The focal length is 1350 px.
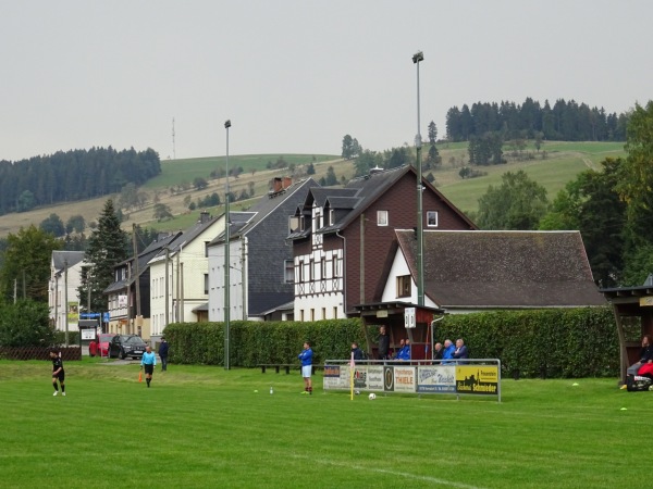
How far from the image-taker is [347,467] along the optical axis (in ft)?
55.5

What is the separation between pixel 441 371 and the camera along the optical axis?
120 feet

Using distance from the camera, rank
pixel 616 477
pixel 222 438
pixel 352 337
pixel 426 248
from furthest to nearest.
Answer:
pixel 426 248 > pixel 352 337 > pixel 222 438 > pixel 616 477

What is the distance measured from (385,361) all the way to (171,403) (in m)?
7.90

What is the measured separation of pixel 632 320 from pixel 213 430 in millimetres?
19356

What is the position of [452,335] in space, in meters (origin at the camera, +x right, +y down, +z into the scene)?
(4.37, 3.16, 47.03)

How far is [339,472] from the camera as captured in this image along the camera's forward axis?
1638cm

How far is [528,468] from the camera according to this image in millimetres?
16391

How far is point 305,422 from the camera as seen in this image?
26.3 m

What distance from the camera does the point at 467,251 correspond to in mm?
70312

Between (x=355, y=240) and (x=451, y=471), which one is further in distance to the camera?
(x=355, y=240)

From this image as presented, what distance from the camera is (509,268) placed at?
228 feet

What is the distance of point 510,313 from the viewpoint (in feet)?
150

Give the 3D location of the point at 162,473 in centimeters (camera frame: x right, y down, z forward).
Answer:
(-198, 276, 1634)

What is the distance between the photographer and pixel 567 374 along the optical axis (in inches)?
1683

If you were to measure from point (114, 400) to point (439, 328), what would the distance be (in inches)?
546

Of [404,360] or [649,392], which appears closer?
[649,392]

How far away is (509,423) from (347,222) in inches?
2097

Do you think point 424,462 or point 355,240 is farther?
point 355,240

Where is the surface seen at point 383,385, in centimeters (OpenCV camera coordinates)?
(169, 417, 4006)

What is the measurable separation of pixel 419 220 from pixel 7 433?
22.8 m

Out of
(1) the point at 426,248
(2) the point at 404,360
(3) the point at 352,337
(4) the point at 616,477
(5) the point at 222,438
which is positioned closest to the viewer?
(4) the point at 616,477

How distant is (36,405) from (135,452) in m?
16.4
